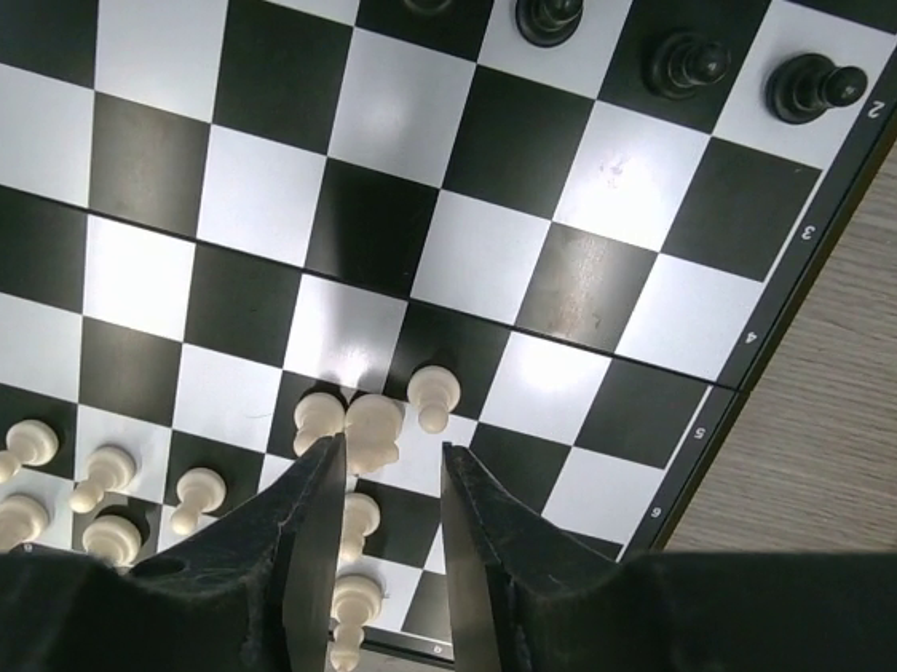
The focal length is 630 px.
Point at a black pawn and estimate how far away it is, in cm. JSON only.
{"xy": [808, 86], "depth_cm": 14.4}
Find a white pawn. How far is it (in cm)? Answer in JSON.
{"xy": [32, 442], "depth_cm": 20.2}
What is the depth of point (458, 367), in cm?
18.9
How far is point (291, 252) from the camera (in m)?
0.177
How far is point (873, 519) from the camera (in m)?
0.223
